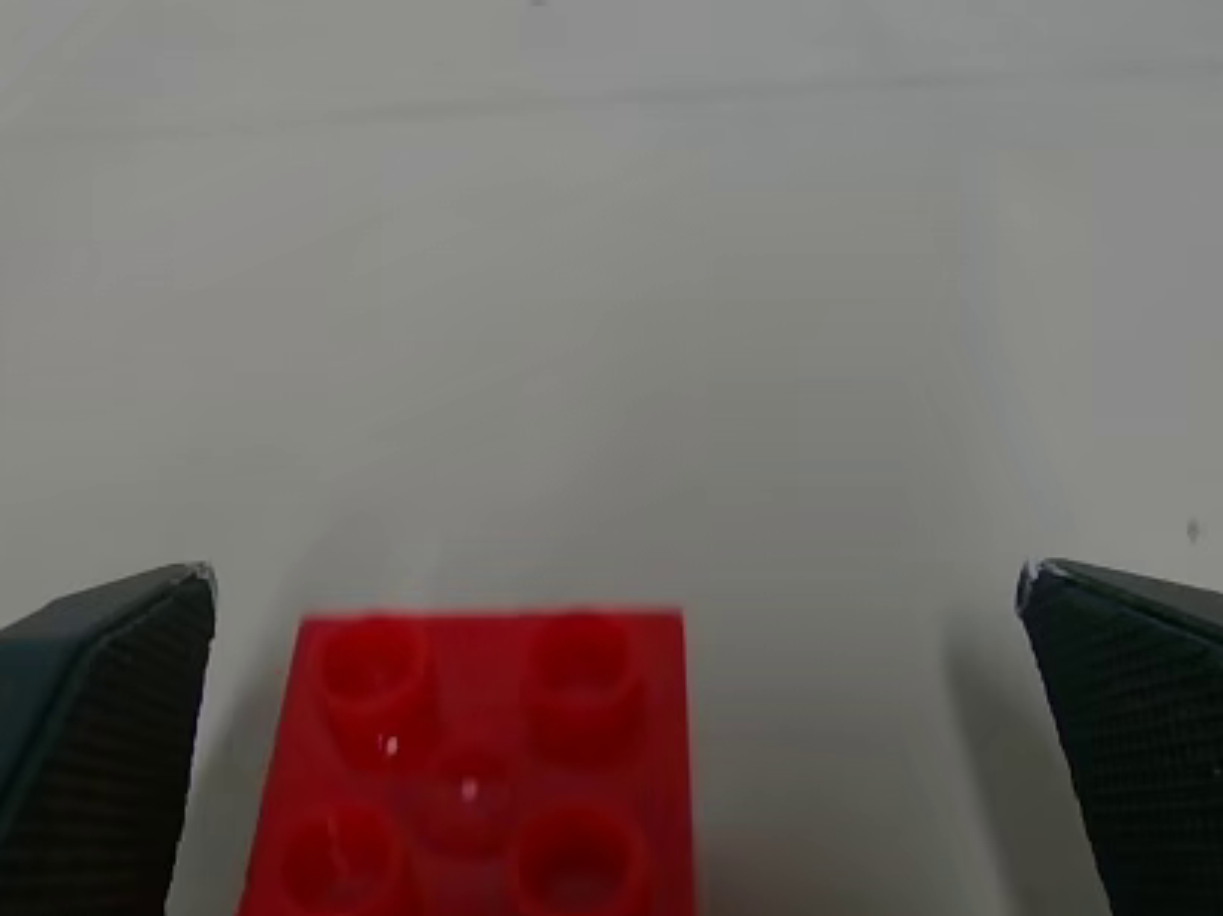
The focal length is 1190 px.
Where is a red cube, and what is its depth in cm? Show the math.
Location: (487, 860)
Endpoints: (246, 881), (693, 881)
Apparent size = 693 - 246 = 447 px
Physical size: about 2.9 cm
Depth = focal length * physical size / apparent size = 1190 * 2.9 / 447 = 7.7 cm
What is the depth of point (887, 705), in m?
0.113
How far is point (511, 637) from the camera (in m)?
0.090
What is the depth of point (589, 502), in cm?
13.5
